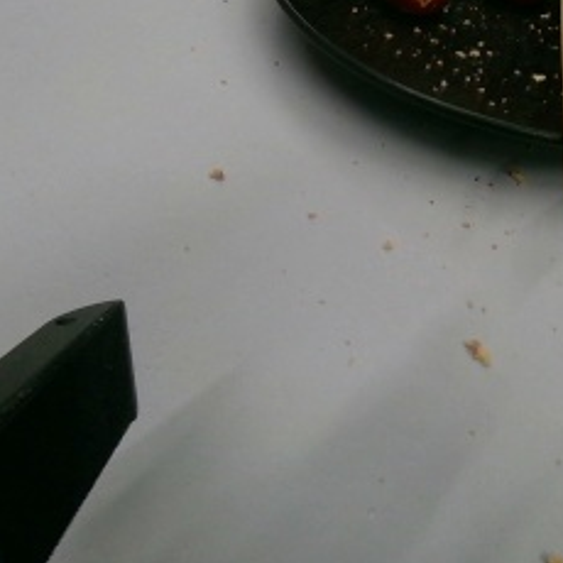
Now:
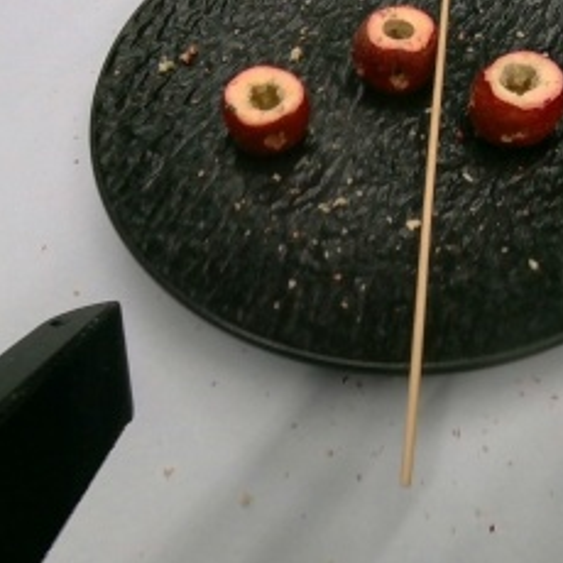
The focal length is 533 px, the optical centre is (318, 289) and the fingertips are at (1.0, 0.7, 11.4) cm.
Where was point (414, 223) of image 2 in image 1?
[540, 78]
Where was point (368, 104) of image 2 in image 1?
[492, 5]
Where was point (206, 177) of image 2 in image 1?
[359, 13]
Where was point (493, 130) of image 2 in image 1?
out of view
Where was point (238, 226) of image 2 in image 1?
[388, 47]
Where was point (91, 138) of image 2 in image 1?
out of view
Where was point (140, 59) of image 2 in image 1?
out of view
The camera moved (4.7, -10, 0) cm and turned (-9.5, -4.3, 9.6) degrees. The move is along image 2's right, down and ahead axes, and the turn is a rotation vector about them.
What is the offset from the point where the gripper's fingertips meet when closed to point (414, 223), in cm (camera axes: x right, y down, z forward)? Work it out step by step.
Match in image 1: (540, 78)
Lens distortion: small
Corrected for the turn = (540, 78) rotated by (9.5, 4.3, -9.6) degrees = (560, -86)
Disparity in y = -86 − 223 = -309 px
Pixels from centre = -86 − 289 = -375 px
Depth = (focal length × move down − pixels from centre × move ahead) / disparity = (533 × (-10) − (-375) × 0) / (-309) = (-5330 − 0) / (-309) = -5330 / (-309) = 17.2 cm
Right of the camera = (x − centre x) × depth / focal length = (414 − 318) × 17.2 / 533 = 3.1 cm
Down from the camera = (y − centre y) × depth / focal length = (223 − 289) × 17.2 / 533 = -2.1 cm
Offset = (right, down, depth) − fingertips = (3.1, -2.1, 17.2) − (1.0, 0.7, 11.4) = (2.1, -2.8, 5.8) cm
Between the fingers? no
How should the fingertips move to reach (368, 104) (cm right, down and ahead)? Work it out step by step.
Match in image 1: (492, 5)
Lens distortion: small
Corrected for the turn = (492, 5) rotated by (9.5, 4.3, -9.6) degrees = (495, -164)
Disparity in y = -164 − 104 = -268 px
Pixels from centre = -164 − 289 = -453 px
Depth = (focal length × move down − pixels from centre × move ahead) / disparity = (533 × (-10) − (-453) × 0) / (-268) = (-5330 − 0) / (-268) = -5330 / (-268) = 19.9 cm
Right of the camera = (x − centre x) × depth / focal length = (368 − 318) × 19.9 / 533 = 1.9 cm
Down from the camera = (y − centre y) × depth / focal length = (104 − 289) × 19.9 / 533 = -6.9 cm
Offset = (right, down, depth) − fingertips = (1.9, -6.9, 19.9) − (1.0, 0.7, 11.4) = (0.9, -7.6, 8.5) cm
Between the fingers? no
